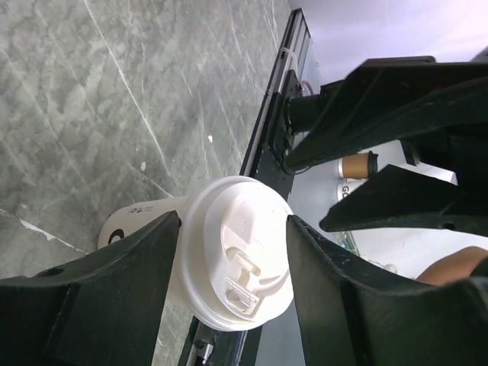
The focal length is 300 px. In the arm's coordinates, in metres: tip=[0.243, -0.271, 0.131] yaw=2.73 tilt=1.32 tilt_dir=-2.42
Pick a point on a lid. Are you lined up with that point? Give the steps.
Lid: pixel (241, 267)
Where the gripper would land if lowered vertically: (212, 220)
Error right in the image ≈ 0.017 m
Error up in the image ≈ -0.024 m
Image right, in the arm's axes = (cos(yaw), sin(yaw)) = (cos(2.73), sin(2.73)) = (-0.916, 0.400)
Image up, in the arm's axes = (-sin(yaw), cos(yaw)) = (-0.400, -0.916)
Move = error right · image right + error up · image up = 0.017 · (-0.916, 0.400) + (-0.024) · (-0.400, -0.916) = (-0.006, 0.029) m
Goal = tip + move = (0.243, -0.271) + (-0.006, 0.029) = (0.237, -0.242) m
Length of the move = √((-0.006)² + 0.029²) = 0.030 m
Lined up (within 0.02 m)? 0.030 ≥ 0.02, so no
